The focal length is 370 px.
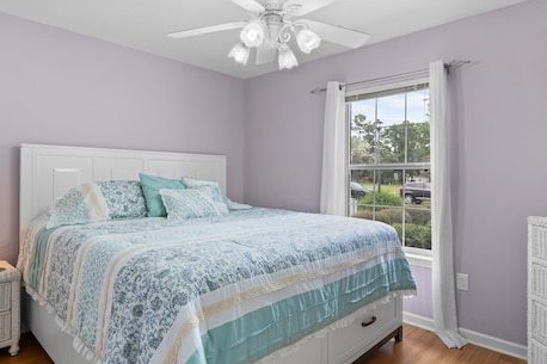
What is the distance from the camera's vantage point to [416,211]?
10.7ft

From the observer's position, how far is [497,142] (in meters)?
2.73

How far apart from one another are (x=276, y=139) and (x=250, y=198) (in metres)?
0.84

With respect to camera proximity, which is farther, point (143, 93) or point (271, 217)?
point (143, 93)

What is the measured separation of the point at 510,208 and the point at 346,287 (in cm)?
144

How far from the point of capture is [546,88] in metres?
2.52

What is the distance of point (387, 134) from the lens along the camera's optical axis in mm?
3424

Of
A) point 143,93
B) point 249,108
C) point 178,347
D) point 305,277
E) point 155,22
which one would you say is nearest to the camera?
point 178,347

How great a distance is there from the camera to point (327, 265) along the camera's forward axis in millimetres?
2012

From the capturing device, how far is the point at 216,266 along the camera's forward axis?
153 cm

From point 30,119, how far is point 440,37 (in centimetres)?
334

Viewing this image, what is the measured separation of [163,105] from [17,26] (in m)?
1.37

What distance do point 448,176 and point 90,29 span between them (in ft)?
10.3

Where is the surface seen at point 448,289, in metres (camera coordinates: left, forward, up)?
(-1.34, 2.90, -0.82)

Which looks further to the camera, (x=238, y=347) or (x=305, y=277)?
(x=305, y=277)

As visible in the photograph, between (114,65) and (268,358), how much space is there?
290 cm

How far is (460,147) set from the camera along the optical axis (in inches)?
114

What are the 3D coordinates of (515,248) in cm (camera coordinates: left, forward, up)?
(-170, 268, -47)

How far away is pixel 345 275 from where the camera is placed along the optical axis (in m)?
2.14

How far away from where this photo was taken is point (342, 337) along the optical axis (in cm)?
220

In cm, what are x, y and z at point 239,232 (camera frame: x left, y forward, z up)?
(21, 220, -30)

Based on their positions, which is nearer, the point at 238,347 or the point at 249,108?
the point at 238,347

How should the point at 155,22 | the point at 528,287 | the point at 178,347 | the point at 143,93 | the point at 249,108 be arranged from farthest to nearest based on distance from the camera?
the point at 249,108 → the point at 143,93 → the point at 155,22 → the point at 528,287 → the point at 178,347
